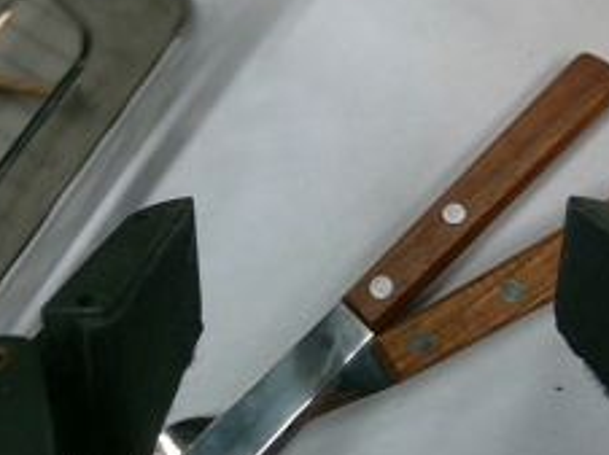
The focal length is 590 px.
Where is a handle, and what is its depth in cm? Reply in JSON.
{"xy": [586, 87], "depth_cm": 15.9}
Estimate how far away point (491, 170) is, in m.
0.156
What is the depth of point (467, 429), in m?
0.153
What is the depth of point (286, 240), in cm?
16.9
